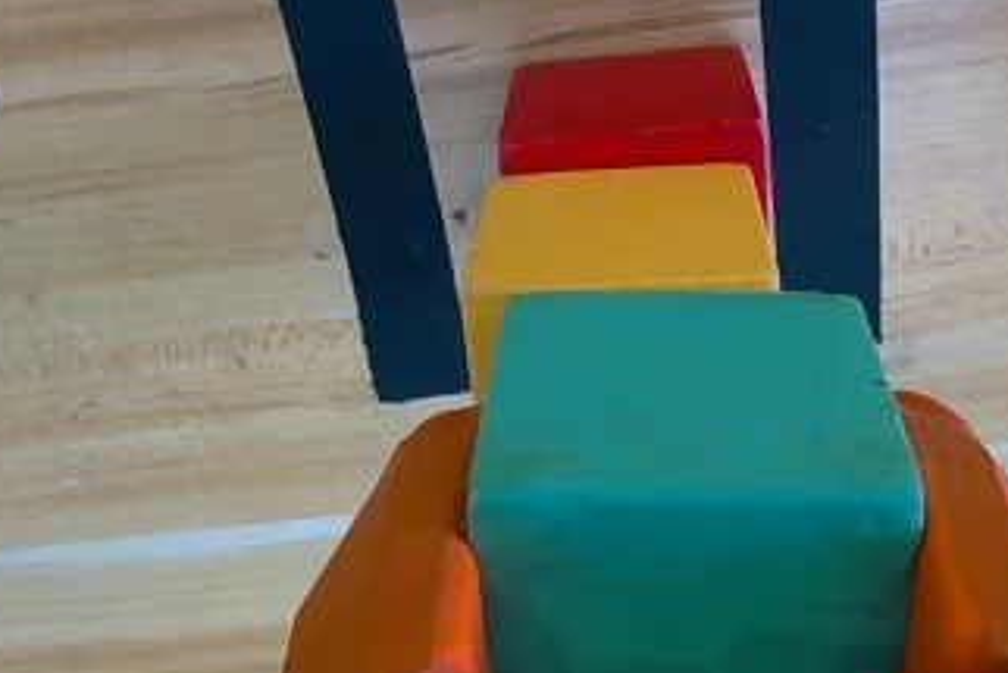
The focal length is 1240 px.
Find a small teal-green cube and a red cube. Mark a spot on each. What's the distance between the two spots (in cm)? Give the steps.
Small teal-green cube: at (699, 493), depth ≈ 11.0 cm
Red cube: at (684, 104), depth ≈ 18.9 cm
Difference across the image ≈ 5.2 cm
Depth difference = 18.9 - 11.0 = 7.9 cm
Distance = √(difference across the image² + depth difference²) = √(5.2² + 7.9²) = 9.5 cm
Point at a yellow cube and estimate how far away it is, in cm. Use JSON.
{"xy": [643, 226], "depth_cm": 16.5}
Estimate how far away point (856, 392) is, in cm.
12.1
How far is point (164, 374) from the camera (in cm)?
24.9
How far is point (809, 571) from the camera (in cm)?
11.3
